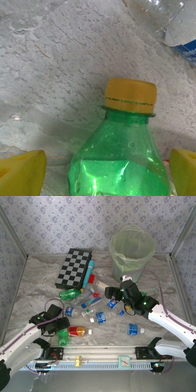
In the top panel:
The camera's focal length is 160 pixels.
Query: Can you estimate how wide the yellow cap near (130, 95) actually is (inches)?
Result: 0.7 inches
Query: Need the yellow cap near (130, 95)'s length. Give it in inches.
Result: 1.2 inches
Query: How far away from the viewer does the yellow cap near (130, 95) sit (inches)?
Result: 3.5 inches
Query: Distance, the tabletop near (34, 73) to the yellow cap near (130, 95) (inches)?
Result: 2.4 inches
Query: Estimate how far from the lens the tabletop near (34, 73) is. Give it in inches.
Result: 4.0 inches
